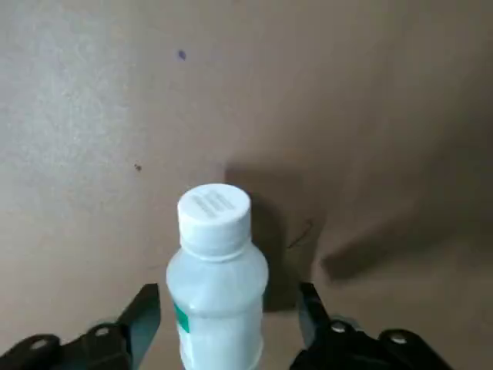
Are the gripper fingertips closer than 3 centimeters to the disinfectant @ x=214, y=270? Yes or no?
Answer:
no
